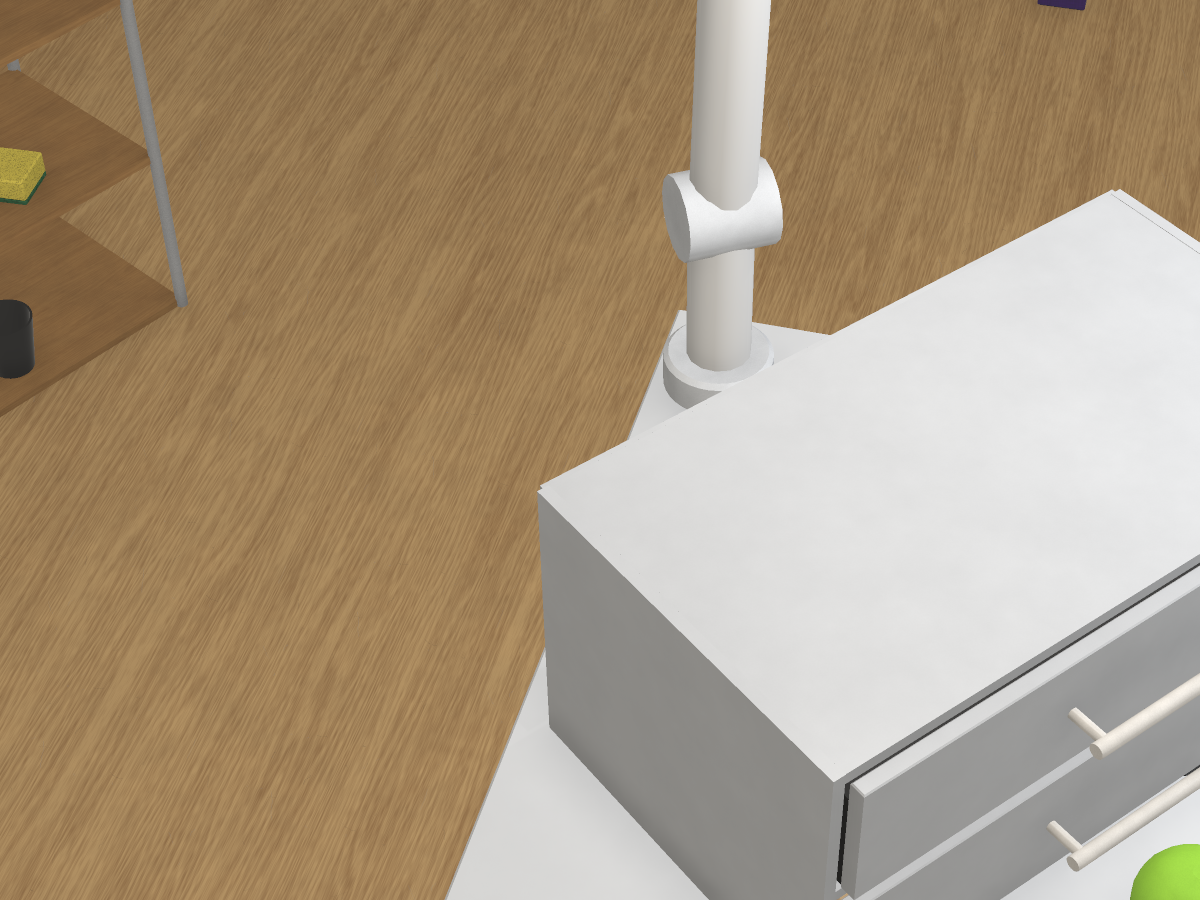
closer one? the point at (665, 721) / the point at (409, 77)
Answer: point at (665, 721)
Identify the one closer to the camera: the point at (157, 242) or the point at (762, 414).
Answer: point at (762, 414)
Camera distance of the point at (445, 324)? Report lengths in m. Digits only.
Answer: 3.1
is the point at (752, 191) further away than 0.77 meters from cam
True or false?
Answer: true
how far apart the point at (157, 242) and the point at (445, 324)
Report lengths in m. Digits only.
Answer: 0.5
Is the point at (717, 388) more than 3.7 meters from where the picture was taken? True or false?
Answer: false
